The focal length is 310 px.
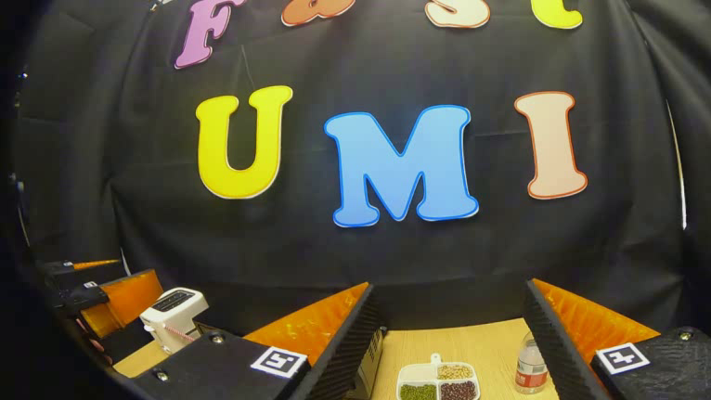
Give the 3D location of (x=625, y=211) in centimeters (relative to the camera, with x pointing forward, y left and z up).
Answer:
(53.2, -68.0, -6.2)

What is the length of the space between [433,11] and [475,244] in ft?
2.27

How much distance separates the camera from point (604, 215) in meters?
0.56

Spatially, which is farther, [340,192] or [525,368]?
[340,192]

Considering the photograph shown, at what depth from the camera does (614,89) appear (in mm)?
497

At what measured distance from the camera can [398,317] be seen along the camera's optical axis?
0.72 metres

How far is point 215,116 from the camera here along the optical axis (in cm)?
74.1

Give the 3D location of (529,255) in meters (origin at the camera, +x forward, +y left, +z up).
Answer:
(0.624, -0.411, -0.169)

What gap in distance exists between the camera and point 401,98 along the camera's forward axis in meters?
0.65

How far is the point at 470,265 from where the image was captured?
66.4 centimetres

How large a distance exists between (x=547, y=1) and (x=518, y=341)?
41.52 inches

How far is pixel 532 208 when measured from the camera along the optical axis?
0.61m

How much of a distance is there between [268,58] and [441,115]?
1.653 feet

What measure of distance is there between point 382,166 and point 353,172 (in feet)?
0.24

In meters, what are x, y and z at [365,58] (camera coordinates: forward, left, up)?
(0.660, -0.004, 0.393)

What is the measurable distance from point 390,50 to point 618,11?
2.369ft

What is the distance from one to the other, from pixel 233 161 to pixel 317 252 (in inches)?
13.61

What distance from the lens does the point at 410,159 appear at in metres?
0.66

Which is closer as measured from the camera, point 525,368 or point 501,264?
point 525,368

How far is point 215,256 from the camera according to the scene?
2.564ft
